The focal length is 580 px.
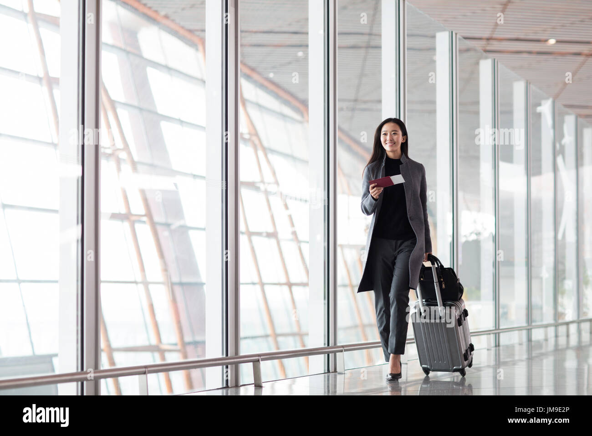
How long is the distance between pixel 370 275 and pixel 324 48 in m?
1.88

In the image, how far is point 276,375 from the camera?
10961mm

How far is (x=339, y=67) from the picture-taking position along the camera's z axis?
5.72 metres

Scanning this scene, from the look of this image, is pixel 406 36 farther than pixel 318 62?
Yes

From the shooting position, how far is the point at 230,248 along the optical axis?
3.51 m

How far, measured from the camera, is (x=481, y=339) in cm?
671

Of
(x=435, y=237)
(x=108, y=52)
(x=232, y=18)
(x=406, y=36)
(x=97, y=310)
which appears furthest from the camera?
(x=108, y=52)

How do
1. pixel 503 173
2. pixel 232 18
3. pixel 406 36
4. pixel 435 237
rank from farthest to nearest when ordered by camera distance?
pixel 503 173 > pixel 435 237 > pixel 406 36 > pixel 232 18

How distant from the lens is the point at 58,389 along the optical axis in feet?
10.9

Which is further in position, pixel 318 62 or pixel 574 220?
pixel 574 220

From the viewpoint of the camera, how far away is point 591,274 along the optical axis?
1170 cm

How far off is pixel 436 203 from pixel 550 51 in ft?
10.00

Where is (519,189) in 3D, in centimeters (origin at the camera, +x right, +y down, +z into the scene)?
(323, -40, 841)

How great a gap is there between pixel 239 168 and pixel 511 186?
572 cm

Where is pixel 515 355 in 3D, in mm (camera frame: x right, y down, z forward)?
(2084, 1298, 5527)

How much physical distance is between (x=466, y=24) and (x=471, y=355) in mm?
4082

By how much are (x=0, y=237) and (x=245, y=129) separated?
4842mm

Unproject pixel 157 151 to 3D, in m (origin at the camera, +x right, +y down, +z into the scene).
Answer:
(-2.30, -1.10, 9.68)

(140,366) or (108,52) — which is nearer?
(140,366)

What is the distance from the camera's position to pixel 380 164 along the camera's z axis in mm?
3633

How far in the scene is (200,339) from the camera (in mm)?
10844

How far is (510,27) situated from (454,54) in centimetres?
91

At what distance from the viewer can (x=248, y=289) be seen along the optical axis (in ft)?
35.5
